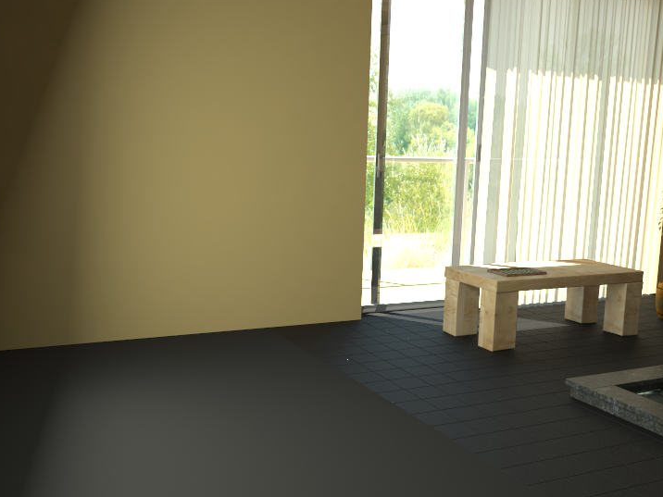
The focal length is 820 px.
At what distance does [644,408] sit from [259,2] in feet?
9.70

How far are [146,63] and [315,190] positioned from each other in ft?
3.98

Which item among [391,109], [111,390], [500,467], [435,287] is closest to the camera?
[500,467]

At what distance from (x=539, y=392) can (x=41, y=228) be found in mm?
2647

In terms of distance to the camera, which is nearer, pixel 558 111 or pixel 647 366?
pixel 647 366

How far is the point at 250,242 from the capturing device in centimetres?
483

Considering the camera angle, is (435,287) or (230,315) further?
(435,287)

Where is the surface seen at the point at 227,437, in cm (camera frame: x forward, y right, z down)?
(318, -40, 73)

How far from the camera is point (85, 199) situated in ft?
14.4

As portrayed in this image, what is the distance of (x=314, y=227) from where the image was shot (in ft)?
16.4

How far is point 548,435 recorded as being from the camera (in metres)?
3.27

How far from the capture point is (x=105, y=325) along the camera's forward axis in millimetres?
4527

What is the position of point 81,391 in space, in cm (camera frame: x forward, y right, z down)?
(368, -111, 64)

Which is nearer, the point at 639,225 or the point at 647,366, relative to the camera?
the point at 647,366

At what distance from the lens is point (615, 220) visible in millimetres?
6004

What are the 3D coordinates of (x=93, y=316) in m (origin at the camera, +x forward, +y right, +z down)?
(4.49, -1.29, 0.37)

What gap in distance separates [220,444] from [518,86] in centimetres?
340

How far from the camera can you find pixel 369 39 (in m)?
4.98

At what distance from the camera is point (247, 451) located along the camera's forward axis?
3047mm

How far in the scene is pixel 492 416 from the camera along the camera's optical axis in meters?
3.49

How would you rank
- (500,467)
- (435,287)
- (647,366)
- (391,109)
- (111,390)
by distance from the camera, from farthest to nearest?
(435,287) → (391,109) → (647,366) → (111,390) → (500,467)

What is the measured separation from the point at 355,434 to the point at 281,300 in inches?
71.8

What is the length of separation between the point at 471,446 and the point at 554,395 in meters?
0.82
